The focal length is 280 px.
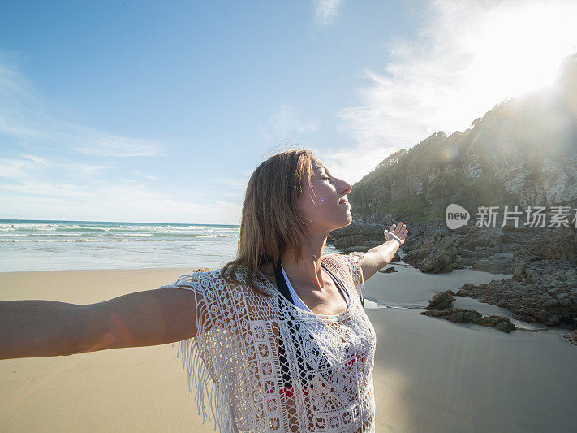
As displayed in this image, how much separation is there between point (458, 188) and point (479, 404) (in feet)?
74.8

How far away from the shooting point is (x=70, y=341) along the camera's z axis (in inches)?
33.6

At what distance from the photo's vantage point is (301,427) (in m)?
1.16

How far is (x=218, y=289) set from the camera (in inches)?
47.1

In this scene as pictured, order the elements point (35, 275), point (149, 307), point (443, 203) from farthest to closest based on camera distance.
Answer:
point (443, 203)
point (35, 275)
point (149, 307)

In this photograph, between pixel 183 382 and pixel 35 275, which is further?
pixel 35 275

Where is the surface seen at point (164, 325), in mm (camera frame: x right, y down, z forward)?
(-461, 406, 1056)

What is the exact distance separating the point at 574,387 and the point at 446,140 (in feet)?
93.7

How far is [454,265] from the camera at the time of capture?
26.2ft

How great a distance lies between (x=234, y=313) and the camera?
3.86 feet

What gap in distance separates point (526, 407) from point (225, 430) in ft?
8.83

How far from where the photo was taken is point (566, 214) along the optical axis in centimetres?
1018

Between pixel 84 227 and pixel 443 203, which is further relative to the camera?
pixel 84 227

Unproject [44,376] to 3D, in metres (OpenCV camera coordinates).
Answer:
(-2.49, 1.64, 2.95)

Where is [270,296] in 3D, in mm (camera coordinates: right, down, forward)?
(-78, 367, 1268)

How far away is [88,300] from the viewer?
5.79m

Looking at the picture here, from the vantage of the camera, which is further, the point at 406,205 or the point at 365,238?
the point at 406,205

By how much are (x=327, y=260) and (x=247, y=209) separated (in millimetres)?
799

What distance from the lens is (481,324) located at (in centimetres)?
389

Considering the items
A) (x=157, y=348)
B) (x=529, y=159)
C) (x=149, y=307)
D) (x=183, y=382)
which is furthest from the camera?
(x=529, y=159)

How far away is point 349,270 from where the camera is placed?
78.1 inches

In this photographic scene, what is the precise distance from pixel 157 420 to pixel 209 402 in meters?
1.69

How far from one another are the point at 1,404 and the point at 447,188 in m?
25.7
